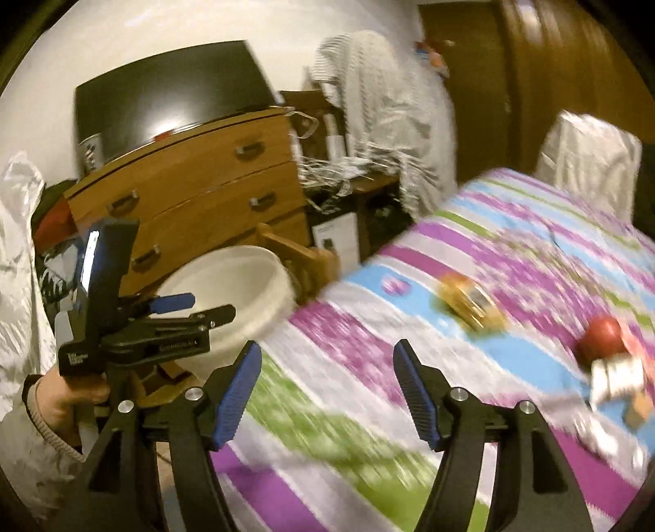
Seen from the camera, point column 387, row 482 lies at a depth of 6 inches.
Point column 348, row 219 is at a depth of 43 inches.
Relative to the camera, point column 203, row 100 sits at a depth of 28 inches.
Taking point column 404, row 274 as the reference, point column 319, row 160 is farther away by 33 inches.
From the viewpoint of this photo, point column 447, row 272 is 14 inches away.
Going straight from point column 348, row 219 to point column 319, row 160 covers 16 inches.
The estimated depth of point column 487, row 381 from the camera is 8 inches.
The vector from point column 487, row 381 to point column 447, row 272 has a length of 8 inches.
